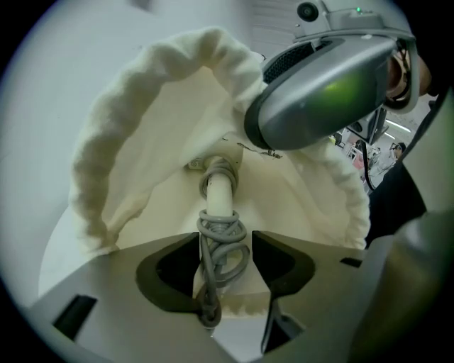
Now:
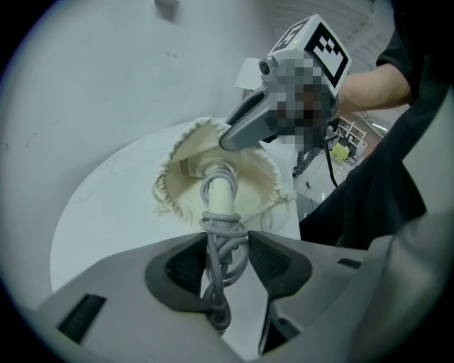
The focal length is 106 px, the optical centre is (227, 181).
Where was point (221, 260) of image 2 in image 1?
on the gripper
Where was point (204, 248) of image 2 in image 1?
on the gripper
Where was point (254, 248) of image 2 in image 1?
on the gripper
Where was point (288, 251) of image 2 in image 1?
on the gripper
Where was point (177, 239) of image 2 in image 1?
on the gripper
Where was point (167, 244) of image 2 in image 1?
on the gripper
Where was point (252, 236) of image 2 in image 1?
on the gripper
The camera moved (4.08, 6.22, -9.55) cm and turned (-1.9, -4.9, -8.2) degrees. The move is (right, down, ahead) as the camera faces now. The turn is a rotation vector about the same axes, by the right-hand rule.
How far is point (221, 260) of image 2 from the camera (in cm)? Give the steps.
In image 1: it moves with the camera, so can't triangulate
Estimated depth ≈ 8.0 cm
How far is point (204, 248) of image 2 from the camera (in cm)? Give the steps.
In image 1: it moves with the camera, so can't triangulate
Estimated depth ≈ 8.6 cm
